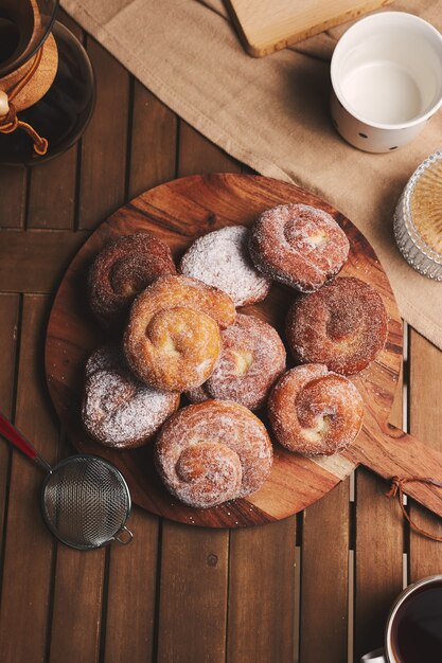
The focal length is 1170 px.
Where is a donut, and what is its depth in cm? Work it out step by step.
Position in the image: (213, 453)
Edges: (156, 463), (270, 443)
Apparent span = sqrt((270 - 156)**2 + (463 - 443)**2) = 116 px
Physical span ~ 9.1 cm
Distance = focal length * physical span / apparent span = 1170 * 9.1 / 116 = 91.8 cm
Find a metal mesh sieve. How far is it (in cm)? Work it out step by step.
Position in the image: (86, 502)
Edges: (64, 461), (107, 542)
Apparent span = sqrt((107 - 64)**2 + (542 - 461)**2) = 92 px
Physical span ~ 7.7 cm
Distance = focal length * physical span / apparent span = 1170 * 7.7 / 92 = 97.9 cm
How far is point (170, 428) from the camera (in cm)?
92.0
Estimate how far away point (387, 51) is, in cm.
99.5
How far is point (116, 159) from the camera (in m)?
1.021
